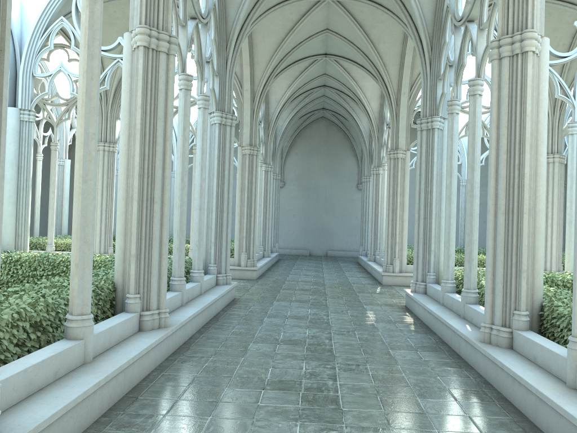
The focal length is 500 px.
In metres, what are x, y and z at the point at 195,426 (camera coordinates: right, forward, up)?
(-0.77, 4.17, -1.75)

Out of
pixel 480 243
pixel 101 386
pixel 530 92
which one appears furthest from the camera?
pixel 480 243

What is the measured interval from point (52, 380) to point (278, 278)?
1166 cm

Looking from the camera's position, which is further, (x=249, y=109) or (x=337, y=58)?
(x=337, y=58)

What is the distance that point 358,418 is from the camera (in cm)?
447

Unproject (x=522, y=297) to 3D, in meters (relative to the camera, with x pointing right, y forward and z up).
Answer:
(2.70, 5.76, -0.94)

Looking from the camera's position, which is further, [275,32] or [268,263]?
[268,263]

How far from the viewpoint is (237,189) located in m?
15.5

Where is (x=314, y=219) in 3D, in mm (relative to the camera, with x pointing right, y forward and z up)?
(1440, 28072, -142)

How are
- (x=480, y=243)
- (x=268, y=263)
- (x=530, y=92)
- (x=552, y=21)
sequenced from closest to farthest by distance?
(x=530, y=92)
(x=552, y=21)
(x=268, y=263)
(x=480, y=243)

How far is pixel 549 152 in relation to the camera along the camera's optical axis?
589 inches

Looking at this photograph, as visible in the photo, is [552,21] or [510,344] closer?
[510,344]

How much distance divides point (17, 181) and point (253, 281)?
22.2 ft

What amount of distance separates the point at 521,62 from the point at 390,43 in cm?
905

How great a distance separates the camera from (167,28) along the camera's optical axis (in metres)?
6.40

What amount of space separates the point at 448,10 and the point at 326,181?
1837 centimetres

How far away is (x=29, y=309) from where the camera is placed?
4.45 metres

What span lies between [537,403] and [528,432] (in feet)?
0.94

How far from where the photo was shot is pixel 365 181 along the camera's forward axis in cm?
2331

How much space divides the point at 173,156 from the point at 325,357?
63.7 ft

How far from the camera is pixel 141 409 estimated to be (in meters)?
4.51

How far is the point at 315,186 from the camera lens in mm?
28099

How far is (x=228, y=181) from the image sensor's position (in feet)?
35.9
